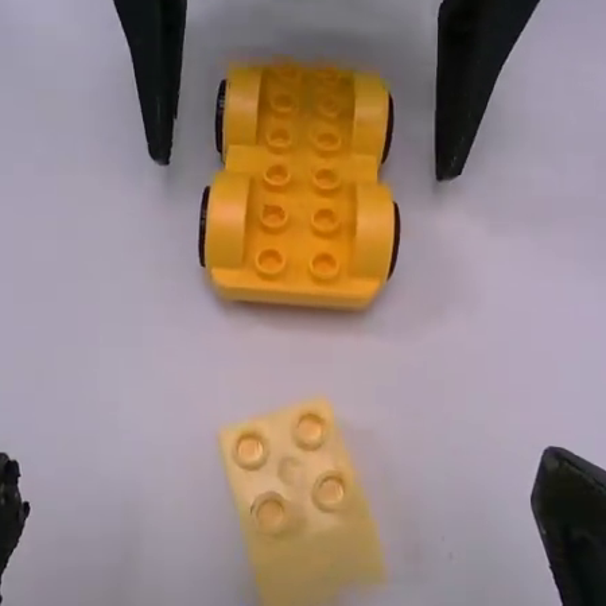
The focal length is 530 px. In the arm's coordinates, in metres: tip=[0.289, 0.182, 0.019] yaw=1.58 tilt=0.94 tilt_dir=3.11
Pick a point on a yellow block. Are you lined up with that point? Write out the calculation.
Yellow block: at (309, 531)
Where the gripper would land if it went straight down: (269, 504)
Gap right in the image ≈ 0.010 m
Gap up in the image ≈ -0.006 m
Image right, in the arm's axes = (cos(yaw), sin(yaw)) = (cos(1.58), sin(1.58)) = (-0.009, 1.000)
Image up, in the arm's axes = (-sin(yaw), cos(yaw)) = (-1.000, -0.009)
Move = gap right * image right + gap up * image up = 0.010 * (-0.009, 1.000) + (-0.006) * (-1.000, -0.009) = (0.006, 0.010) m
Goal = tip + move = (0.289, 0.182) + (0.006, 0.010) = (0.295, 0.192) m
Length of the move = sqrt(0.006^2 + 0.010^2) = 0.012 m
Lined up (within 0.02 m)? 0.012 < 0.02, so yes
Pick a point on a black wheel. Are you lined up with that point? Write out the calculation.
Black wheel: at (205, 201)
Where the gripper would land if it went straight down: (269, 504)
Gap right in the image ≈ -0.020 m
Gap up in the image ≈ 0.084 m
Image right, in the arm's axes = (cos(yaw), sin(yaw)) = (cos(1.58), sin(1.58)) = (-0.009, 1.000)
Image up, in the arm's axes = (-sin(yaw), cos(yaw)) = (-1.000, -0.009)
Move = gap right * image right + gap up * image up = -0.020 * (-0.009, 1.000) + 0.084 * (-1.000, -0.009) = (-0.084, -0.021) m
Goal = tip + move = (0.289, 0.182) + (-0.084, -0.021) = (0.205, 0.161) m
Length of the move = sqrt((-0.084)^2 + (-0.021)^2) = 0.087 m
Lined up (within 0.02 m)? 0.087 >= 0.02, so no
